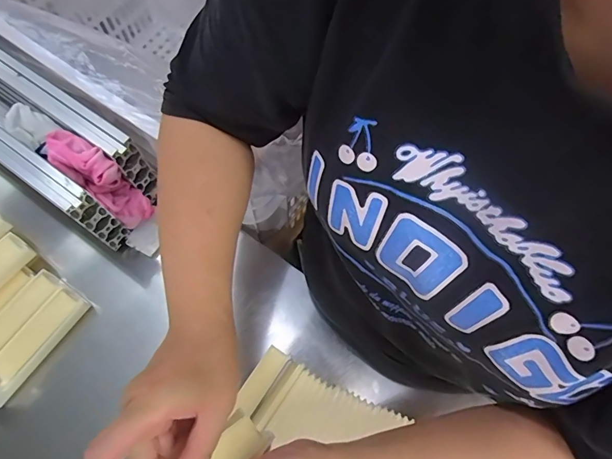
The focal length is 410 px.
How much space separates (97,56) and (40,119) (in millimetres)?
98

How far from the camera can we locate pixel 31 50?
44.9cm

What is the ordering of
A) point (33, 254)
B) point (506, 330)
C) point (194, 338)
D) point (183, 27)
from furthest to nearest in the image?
1. point (183, 27)
2. point (33, 254)
3. point (194, 338)
4. point (506, 330)

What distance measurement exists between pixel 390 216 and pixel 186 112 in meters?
0.176

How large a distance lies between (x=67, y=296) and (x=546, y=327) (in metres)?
0.479

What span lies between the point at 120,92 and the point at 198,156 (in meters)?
0.183

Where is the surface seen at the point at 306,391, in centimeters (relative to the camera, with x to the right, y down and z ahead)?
(0.0, 17.1, 42.8)

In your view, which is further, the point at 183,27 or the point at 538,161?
the point at 183,27

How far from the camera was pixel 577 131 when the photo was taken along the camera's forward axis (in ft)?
0.585

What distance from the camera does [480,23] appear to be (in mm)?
183

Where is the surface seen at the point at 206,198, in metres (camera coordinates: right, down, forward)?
(-0.076, -0.023, 0.310)

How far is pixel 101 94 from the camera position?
1.397 feet

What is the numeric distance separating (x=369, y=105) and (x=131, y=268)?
1.449 feet

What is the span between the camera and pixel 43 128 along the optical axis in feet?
1.471

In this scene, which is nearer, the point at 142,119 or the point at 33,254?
the point at 142,119

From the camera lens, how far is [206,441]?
0.801 feet

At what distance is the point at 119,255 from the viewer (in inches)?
20.51

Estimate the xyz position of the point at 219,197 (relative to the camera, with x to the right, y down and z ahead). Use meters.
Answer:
(-0.068, -0.025, 0.317)

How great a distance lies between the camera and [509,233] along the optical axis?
21.0cm

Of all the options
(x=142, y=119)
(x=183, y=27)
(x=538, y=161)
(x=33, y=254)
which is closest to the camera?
(x=538, y=161)

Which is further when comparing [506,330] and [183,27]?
[183,27]

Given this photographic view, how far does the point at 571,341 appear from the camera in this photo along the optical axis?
0.660ft

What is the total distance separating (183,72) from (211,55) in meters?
0.046
